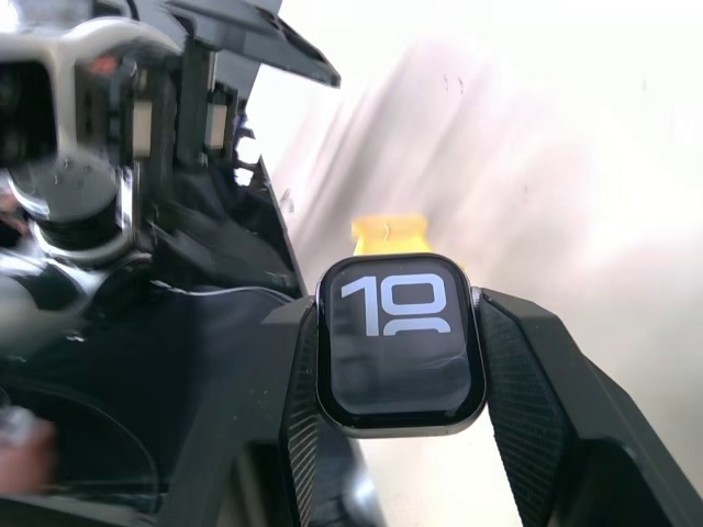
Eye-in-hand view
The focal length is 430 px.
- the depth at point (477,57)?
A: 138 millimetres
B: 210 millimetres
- B
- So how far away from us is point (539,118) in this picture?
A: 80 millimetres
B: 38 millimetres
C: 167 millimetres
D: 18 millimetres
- C
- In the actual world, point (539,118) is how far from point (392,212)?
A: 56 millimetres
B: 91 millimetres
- B
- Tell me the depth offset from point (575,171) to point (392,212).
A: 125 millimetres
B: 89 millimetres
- B
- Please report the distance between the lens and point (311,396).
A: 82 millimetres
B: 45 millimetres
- A
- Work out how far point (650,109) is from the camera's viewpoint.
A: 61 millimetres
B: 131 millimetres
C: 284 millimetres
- B
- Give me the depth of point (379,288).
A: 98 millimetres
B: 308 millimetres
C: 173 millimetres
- A
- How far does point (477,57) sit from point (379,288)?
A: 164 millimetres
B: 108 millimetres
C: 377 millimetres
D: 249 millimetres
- A
